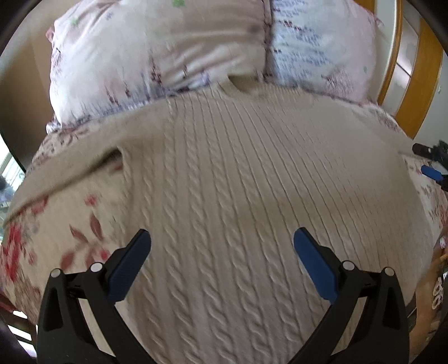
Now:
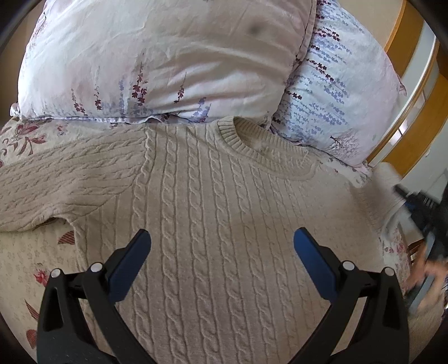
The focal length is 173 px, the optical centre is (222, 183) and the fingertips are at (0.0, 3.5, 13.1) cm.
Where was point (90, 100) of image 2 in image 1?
[121, 92]
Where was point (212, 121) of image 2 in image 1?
[214, 82]
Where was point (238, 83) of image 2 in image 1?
[223, 52]
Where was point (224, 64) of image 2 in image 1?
[207, 43]
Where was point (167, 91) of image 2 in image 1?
[175, 71]
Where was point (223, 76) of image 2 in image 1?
[211, 51]
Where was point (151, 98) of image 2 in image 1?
[166, 79]
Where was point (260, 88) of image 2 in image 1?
[241, 51]
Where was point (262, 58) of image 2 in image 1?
[234, 31]
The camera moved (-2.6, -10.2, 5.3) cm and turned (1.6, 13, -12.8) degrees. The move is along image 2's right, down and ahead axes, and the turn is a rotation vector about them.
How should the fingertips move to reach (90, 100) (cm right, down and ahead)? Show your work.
Match in image 1: (121, 92)
Lens distortion: too large to triangulate
Depth ≈ 16.3 cm
Right of the camera ≈ -18.2 cm
Down from the camera ≈ -11.3 cm
From the fingertips = (right, down, depth) − fingertips = (-18.2, -11.3, 16.3) − (0.0, 3.5, 13.1) = (-18.2, -14.8, 3.2) cm
Between the fingers? no
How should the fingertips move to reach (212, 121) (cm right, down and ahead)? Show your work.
Match in image 1: (214, 82)
Lens distortion: too large to triangulate
Depth ≈ 23.8 cm
Right of the camera ≈ -1.5 cm
Down from the camera ≈ -8.9 cm
From the fingertips = (right, down, depth) − fingertips = (-1.5, -8.9, 23.8) − (0.0, 3.5, 13.1) = (-1.5, -12.4, 10.7) cm
Between the fingers? no
